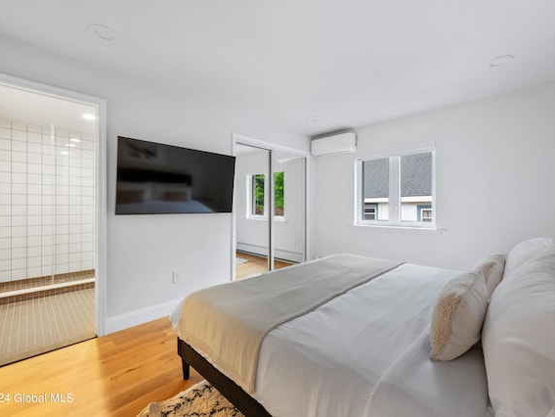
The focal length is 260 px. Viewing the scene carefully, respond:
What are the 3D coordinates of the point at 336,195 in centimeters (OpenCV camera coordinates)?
(103, -23, 448)

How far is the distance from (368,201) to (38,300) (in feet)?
15.5

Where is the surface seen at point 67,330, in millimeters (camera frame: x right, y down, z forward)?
(-2022, 1178, 2613)

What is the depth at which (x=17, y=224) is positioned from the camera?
383cm

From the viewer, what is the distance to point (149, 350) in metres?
2.24

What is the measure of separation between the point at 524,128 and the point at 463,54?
4.38 feet

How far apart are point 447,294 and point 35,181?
5215mm

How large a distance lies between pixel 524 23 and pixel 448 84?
3.03 ft

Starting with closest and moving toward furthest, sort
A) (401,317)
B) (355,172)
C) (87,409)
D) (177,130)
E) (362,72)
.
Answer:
1. (401,317)
2. (87,409)
3. (362,72)
4. (177,130)
5. (355,172)

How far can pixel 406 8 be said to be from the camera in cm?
165

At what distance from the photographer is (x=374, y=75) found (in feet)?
8.30

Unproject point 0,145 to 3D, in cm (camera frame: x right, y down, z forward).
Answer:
(-379, -86, 373)

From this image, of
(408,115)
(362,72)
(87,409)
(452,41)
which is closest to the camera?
(87,409)

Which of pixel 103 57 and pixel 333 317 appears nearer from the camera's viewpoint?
pixel 333 317

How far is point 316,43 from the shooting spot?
6.76 ft

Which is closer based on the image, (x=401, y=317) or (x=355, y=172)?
(x=401, y=317)

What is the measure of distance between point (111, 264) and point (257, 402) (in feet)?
6.66

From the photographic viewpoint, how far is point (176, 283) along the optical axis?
118 inches

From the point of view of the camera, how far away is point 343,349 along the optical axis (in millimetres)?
1047

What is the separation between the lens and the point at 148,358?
6.96 feet

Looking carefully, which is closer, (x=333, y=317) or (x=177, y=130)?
(x=333, y=317)

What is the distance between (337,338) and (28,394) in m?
2.06

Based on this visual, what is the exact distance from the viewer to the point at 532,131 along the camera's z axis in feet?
8.83
